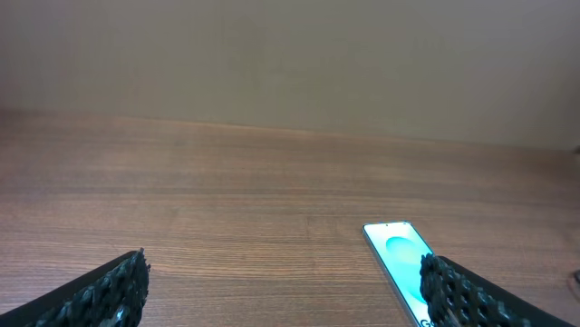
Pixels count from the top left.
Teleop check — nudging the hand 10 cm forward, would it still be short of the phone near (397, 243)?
Yes
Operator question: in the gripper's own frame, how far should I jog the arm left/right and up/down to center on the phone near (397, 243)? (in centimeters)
12.7 cm to the right / 16.6 cm down
